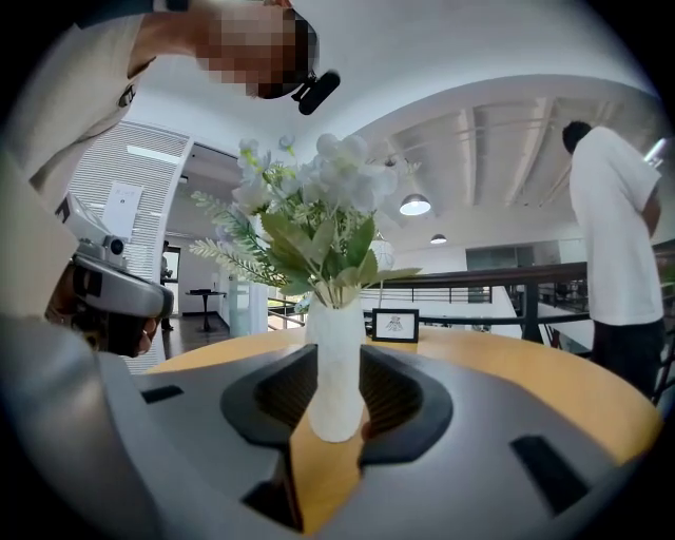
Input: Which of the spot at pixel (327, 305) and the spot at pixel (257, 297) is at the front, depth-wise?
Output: spot at pixel (327, 305)
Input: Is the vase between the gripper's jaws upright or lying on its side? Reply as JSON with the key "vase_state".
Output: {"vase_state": "upright"}
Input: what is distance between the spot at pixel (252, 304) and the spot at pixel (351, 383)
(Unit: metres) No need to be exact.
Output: 1.5
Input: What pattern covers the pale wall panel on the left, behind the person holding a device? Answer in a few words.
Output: thin horizontal lines
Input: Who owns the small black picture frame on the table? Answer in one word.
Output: Unknown
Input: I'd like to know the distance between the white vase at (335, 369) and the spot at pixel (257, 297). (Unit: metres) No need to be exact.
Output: 1.5
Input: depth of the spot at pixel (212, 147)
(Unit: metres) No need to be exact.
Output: 1.1
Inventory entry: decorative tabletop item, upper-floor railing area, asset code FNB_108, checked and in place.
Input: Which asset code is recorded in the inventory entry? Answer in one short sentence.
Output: The recorded asset code is FNB_108.
